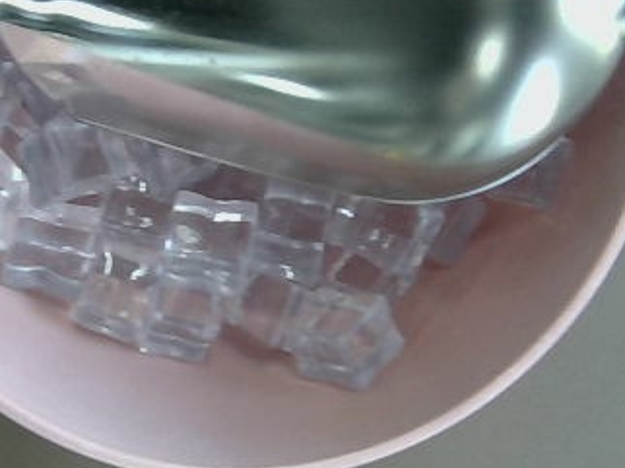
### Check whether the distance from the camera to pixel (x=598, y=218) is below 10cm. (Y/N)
N.

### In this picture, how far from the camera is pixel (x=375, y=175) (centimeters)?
23.0cm.

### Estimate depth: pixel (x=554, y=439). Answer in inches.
13.0in.

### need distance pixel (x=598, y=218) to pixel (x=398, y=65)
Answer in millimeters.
80mm.

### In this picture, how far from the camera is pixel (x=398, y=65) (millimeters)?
211mm.

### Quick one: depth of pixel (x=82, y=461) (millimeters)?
303mm.

